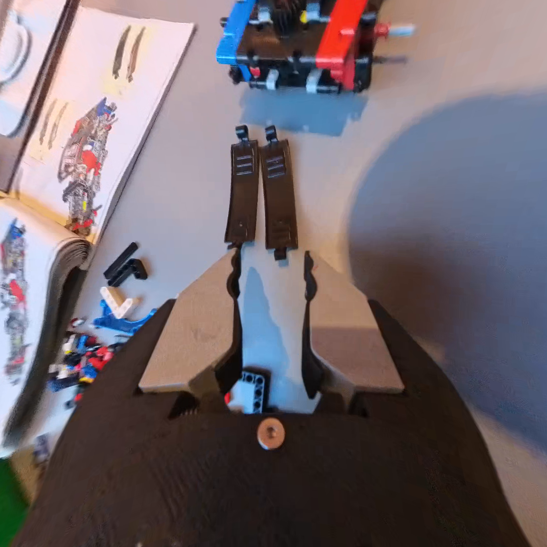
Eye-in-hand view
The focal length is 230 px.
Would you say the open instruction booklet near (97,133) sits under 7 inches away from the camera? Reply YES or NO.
NO
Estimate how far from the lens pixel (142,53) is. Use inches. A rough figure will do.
10 inches
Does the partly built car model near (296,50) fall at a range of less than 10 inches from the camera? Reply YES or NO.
YES
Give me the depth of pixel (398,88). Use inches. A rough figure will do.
6 inches
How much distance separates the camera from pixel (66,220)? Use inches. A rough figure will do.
10 inches
